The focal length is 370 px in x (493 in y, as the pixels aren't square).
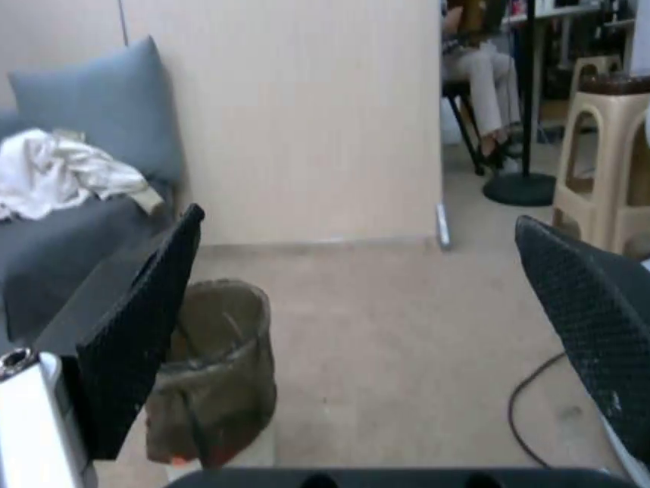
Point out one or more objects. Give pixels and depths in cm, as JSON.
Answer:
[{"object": "beige stool", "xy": [607, 166], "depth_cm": 109.7}, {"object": "trash can", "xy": [222, 373], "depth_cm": 55.8}]

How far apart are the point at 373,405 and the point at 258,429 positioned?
0.895 ft

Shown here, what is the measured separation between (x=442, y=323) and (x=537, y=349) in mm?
234

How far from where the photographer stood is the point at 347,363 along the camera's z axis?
92.9cm

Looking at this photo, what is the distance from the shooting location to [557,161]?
2.253 metres

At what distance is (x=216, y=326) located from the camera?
0.761m

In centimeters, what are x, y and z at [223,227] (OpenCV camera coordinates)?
(-45.2, -5.6, 165.2)

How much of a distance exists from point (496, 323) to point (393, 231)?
613mm

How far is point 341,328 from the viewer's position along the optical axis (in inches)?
41.69

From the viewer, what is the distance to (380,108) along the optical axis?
1.421m

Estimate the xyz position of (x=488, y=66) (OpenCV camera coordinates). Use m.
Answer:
(0.853, -0.699, 1.900)

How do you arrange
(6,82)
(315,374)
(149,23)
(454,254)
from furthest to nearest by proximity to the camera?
1. (6,82)
2. (149,23)
3. (454,254)
4. (315,374)

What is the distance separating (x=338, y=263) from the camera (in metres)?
1.412

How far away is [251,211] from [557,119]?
118.60 inches

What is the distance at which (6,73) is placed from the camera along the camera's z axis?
5.361 feet

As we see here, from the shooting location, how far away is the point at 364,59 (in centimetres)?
138.6

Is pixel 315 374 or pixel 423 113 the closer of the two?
pixel 315 374

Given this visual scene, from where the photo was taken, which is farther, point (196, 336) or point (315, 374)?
point (315, 374)
